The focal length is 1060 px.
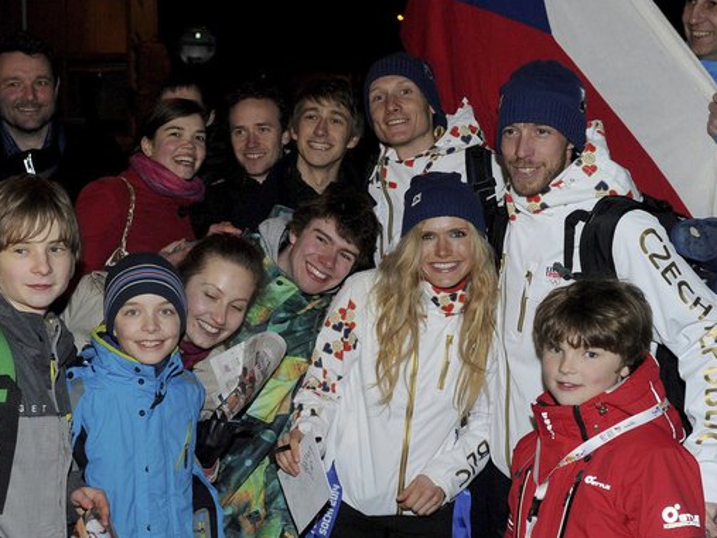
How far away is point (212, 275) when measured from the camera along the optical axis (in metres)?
4.01

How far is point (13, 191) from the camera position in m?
3.24

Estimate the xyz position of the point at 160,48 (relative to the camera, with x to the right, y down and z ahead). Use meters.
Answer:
(-3.95, -4.37, 21.20)

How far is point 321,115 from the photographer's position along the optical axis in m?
5.24

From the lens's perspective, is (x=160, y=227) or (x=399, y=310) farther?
(x=160, y=227)

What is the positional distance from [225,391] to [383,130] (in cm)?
157

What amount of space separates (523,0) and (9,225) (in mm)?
2974

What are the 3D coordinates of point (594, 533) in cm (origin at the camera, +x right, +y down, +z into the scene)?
(68, 77, 314)

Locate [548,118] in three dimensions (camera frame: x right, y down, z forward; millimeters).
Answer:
(682, -545, 4036)

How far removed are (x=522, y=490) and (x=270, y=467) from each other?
1.07 m

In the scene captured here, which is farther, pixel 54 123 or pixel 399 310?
pixel 54 123

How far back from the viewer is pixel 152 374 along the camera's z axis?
11.3ft

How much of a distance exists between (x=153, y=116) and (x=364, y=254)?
135cm

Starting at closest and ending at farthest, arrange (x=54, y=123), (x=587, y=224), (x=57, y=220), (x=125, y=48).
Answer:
(x=57, y=220), (x=587, y=224), (x=54, y=123), (x=125, y=48)

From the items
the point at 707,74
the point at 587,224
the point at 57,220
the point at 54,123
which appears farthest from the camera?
the point at 54,123

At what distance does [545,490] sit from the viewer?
10.8 ft

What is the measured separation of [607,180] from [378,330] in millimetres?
988

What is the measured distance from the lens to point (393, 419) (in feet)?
13.2

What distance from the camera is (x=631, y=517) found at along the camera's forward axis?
10.3ft

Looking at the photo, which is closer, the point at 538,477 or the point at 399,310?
the point at 538,477

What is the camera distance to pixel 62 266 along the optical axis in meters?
3.23

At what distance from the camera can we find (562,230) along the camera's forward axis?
4.02m

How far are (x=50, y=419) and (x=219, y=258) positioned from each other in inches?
48.3
